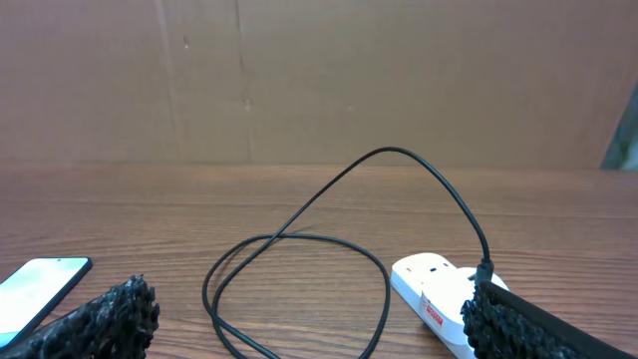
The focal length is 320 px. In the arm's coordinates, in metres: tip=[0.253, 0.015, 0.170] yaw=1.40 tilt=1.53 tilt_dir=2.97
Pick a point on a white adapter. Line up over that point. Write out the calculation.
White adapter: pixel (433, 284)
Spot straight below the gripper: below the picture
Error right in the picture ≈ 0.099 m
Error up in the picture ≈ 0.138 m
Picture right, in the arm's axes = (cos(yaw), sin(yaw)) = (cos(1.40), sin(1.40)) = (0.170, 0.985)
Picture up, in the arm's axes = (-sin(yaw), cos(yaw)) = (-0.985, 0.170)
Move = error right × picture right + error up × picture up = 0.099 × (0.170, 0.985) + 0.138 × (-0.985, 0.170) = (-0.119, 0.121) m
Goal = tip + move = (0.253, 0.015) + (-0.119, 0.121) = (0.134, 0.136) m
Distance to move = √((-0.119)² + 0.121²) = 0.170 m
Lined up before moving (within 0.02 m)? 0.170 ≥ 0.02, so no
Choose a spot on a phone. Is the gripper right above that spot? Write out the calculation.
Phone: pixel (38, 284)
Spot straight below the gripper: below the picture
Error right in the picture ≈ -0.300 m
Error up in the picture ≈ 0.185 m
Picture right, in the arm's axes = (cos(yaw), sin(yaw)) = (cos(1.40), sin(1.40)) = (0.170, 0.985)
Picture up, in the arm's axes = (-sin(yaw), cos(yaw)) = (-0.985, 0.170)
Move = error right × picture right + error up × picture up = -0.300 × (0.170, 0.985) + 0.185 × (-0.985, 0.170) = (-0.233, -0.264) m
Goal = tip + move = (0.253, 0.015) + (-0.233, -0.264) = (0.020, -0.249) m
Distance to move = √((-0.233)² + (-0.264)²) = 0.352 m
Lined up (within 0.02 m)? 0.352 ≥ 0.02, so no
